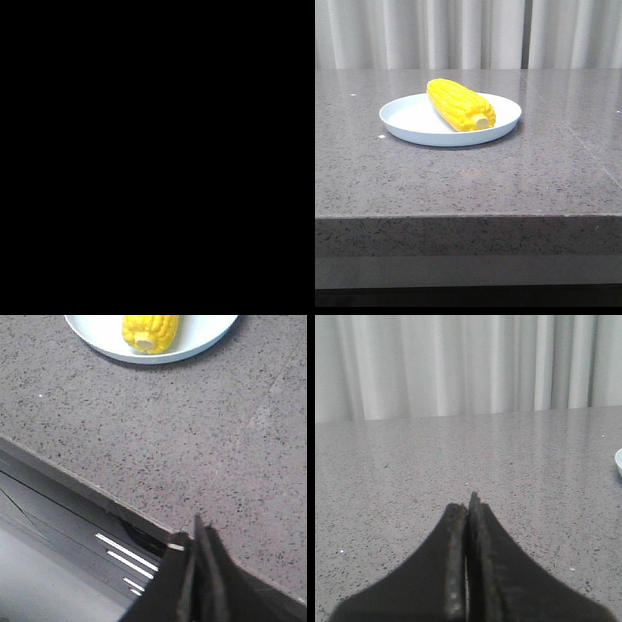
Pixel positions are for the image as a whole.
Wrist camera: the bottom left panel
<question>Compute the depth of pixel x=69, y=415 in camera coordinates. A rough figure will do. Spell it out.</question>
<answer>Thirty-eight centimetres</answer>
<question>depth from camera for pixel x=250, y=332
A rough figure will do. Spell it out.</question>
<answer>Forty-one centimetres</answer>
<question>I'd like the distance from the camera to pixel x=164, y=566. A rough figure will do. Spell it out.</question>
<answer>Nine centimetres</answer>
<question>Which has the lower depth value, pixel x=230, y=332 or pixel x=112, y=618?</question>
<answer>Pixel x=230, y=332</answer>
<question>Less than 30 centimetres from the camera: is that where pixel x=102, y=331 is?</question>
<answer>No</answer>
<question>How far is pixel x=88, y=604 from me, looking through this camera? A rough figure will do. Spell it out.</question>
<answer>One hundred seven centimetres</answer>
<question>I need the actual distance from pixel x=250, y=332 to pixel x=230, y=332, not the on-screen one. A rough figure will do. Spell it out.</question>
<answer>Two centimetres</answer>
